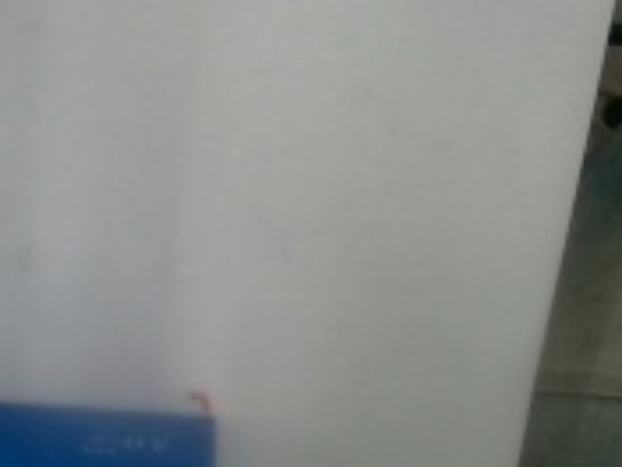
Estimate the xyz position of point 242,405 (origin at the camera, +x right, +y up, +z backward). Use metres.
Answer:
(-0.031, -0.075, -0.330)

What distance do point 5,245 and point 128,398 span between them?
3.29 inches

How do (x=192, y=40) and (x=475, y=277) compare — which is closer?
(x=192, y=40)

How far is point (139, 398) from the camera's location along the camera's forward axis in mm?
323

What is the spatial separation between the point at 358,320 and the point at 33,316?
13.7cm

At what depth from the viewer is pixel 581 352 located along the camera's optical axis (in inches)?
17.40

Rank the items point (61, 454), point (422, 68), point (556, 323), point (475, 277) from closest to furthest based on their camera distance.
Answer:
point (61, 454)
point (422, 68)
point (475, 277)
point (556, 323)

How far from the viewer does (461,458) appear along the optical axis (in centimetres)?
34.9

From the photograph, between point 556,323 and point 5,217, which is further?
point 556,323

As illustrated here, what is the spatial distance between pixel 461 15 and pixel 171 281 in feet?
0.50

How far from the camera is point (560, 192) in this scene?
32.6 centimetres

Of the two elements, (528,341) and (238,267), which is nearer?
(238,267)

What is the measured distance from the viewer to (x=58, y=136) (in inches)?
11.57

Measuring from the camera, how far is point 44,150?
0.29 m

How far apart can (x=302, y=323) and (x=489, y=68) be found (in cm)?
12.5

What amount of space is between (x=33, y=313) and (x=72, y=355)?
25 mm

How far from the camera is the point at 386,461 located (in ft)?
1.13

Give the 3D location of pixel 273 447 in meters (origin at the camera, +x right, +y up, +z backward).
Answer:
(-0.017, -0.095, -0.337)

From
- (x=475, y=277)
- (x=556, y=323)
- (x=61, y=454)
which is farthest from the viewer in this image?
(x=556, y=323)

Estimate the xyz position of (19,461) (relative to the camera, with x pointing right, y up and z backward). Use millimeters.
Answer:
(-109, -85, -271)

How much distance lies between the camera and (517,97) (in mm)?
315

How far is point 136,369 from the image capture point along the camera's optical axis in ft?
1.05

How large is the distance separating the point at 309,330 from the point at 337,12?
128 mm
